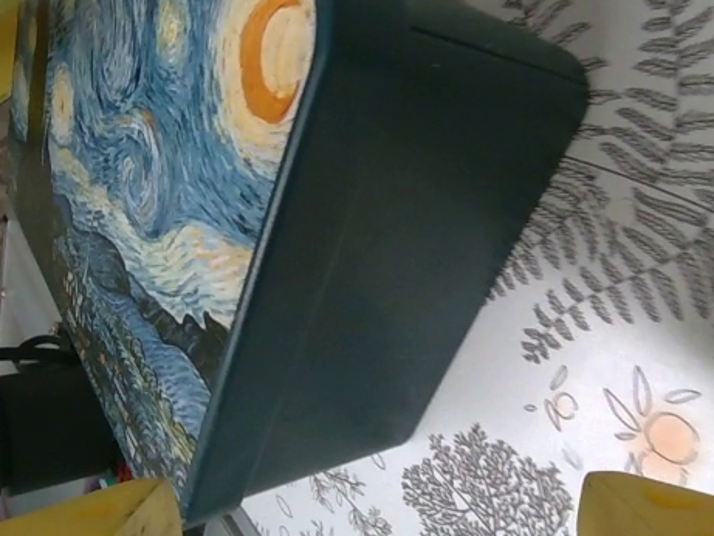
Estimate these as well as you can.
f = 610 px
quick q: the spot at [358, 504] under 400 millimetres from the cam? Answer yes or no. -> yes
Estimate depth: the spot at [208, 208]. (in mm) -> 112 millimetres
Out of the spot at [271, 482] and the spot at [166, 24], which one is the farther away? -> the spot at [271, 482]
Depth of the spot at [31, 73] from the viewer? (in mm) -> 202 millimetres
Check which of the spot at [267, 344] and the spot at [532, 188] is farther from the camera. -> the spot at [532, 188]
Distance between the spot at [31, 73] and the spot at [208, 208] please
(in mm) -> 132 millimetres
